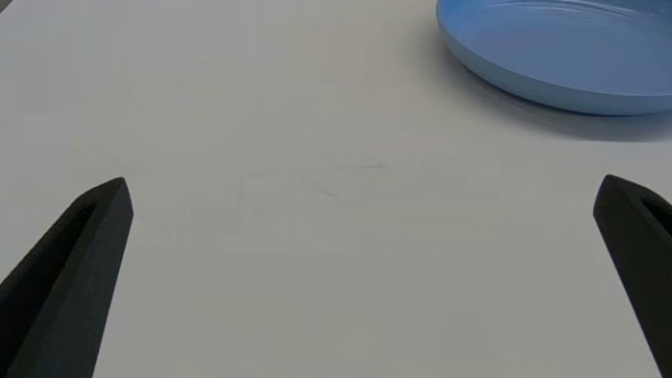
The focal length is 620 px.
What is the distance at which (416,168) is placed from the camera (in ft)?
1.106

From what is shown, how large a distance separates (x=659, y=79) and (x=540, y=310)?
24.2 centimetres

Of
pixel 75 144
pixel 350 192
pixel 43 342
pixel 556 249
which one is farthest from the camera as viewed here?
pixel 75 144

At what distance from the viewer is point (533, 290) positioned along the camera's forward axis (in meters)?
0.269

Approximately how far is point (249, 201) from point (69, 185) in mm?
94

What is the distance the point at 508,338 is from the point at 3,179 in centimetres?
26.0

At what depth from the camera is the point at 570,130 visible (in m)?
0.371

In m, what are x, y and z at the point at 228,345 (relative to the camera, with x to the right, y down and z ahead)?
(-0.042, 0.062, 0.239)

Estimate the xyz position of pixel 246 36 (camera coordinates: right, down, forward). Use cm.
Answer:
(-6.6, -11.0, 45.6)

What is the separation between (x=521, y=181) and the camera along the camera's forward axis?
0.331m

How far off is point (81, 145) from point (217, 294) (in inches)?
5.55

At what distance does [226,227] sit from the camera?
294mm

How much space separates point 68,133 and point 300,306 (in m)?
0.186

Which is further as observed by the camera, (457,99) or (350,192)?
(457,99)

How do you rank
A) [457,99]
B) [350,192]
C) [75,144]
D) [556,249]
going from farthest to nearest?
[457,99] > [75,144] > [350,192] > [556,249]

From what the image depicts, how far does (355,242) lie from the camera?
29.0 centimetres

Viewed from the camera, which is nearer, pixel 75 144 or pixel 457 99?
pixel 75 144

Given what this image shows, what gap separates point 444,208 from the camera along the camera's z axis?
311 mm

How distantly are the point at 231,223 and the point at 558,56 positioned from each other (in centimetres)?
27.6

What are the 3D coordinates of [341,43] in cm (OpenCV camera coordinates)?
(0.4, -10.4, 45.2)

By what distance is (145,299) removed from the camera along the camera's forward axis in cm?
25.7

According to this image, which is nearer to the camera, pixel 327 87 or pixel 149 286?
pixel 149 286

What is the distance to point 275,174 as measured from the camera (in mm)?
328
